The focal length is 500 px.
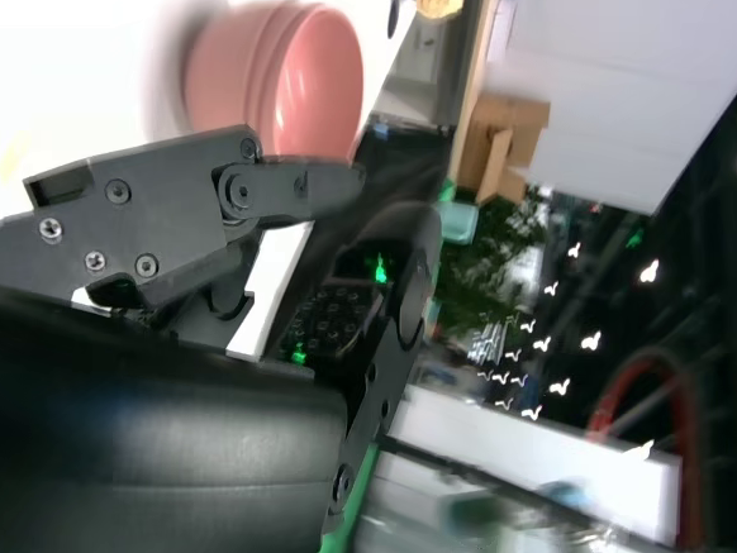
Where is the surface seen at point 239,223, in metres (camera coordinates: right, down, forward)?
(-0.027, -0.011, 0.103)

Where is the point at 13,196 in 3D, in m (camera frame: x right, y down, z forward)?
(-0.158, -0.035, 0.217)

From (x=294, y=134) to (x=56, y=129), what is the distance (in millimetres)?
163

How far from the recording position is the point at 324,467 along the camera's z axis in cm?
8.2

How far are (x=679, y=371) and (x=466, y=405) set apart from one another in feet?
7.071

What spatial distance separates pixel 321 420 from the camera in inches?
3.21

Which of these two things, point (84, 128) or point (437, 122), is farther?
point (437, 122)

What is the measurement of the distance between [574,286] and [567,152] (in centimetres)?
245.9

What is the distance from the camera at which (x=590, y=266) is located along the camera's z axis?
165.93 inches

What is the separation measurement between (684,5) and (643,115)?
1.326ft

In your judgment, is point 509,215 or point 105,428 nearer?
point 105,428

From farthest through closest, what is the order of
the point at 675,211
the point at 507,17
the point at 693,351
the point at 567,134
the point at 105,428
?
the point at 675,211, the point at 693,351, the point at 567,134, the point at 507,17, the point at 105,428

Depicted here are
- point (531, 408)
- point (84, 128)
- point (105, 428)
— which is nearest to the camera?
point (105, 428)

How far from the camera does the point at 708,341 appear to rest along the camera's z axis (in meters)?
3.011

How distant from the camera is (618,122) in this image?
1.955 m

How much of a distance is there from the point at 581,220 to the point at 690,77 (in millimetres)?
2479

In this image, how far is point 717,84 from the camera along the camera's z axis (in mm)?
1752

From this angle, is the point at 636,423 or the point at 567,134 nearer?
the point at 567,134

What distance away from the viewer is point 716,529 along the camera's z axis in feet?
8.473

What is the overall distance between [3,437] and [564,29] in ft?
6.686

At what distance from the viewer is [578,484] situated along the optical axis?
1704 millimetres

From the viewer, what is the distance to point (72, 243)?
0.074 metres

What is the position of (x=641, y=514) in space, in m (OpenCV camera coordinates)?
(0.920, 0.803, 1.684)
